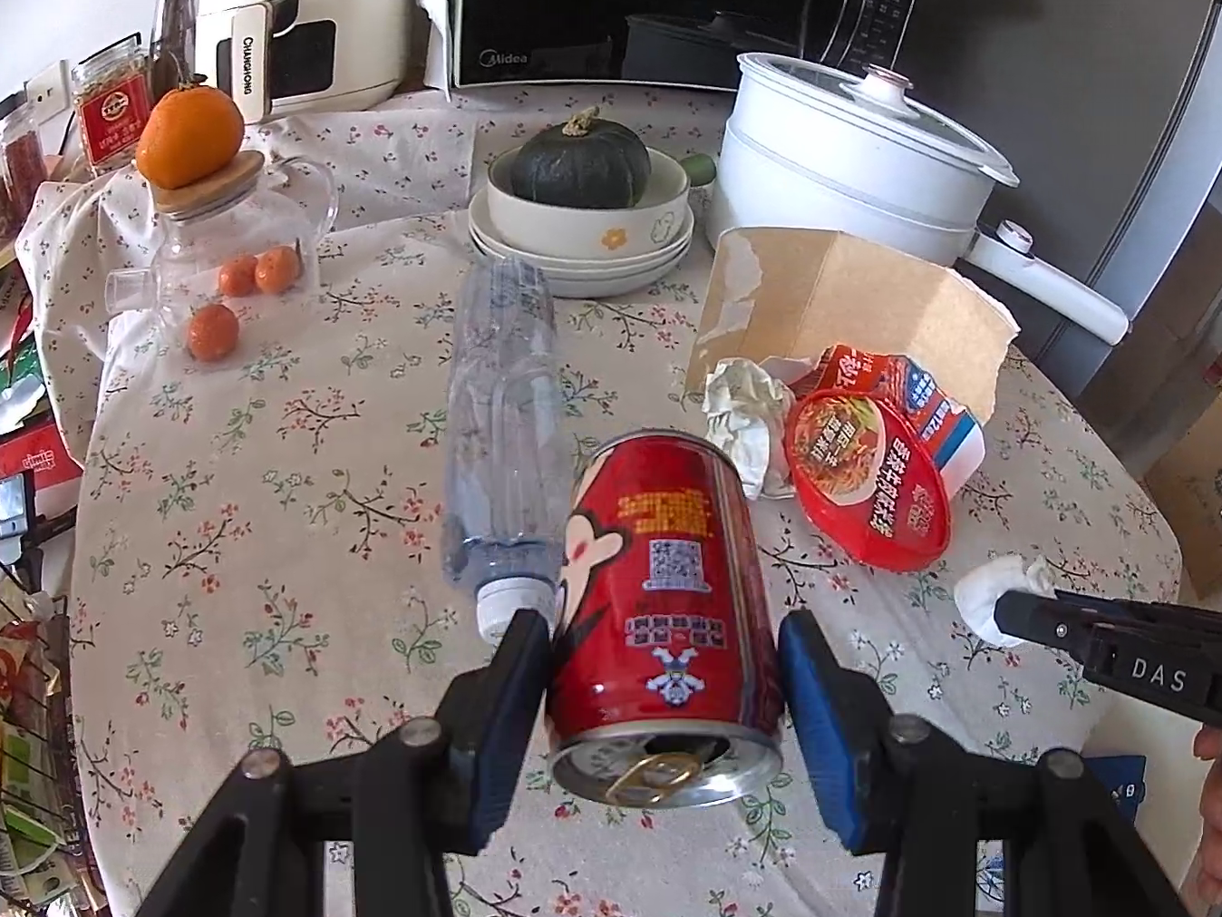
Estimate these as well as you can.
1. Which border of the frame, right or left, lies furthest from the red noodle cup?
left
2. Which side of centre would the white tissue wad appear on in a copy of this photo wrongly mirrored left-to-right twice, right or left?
right
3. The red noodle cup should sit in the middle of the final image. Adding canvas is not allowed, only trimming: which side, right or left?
left
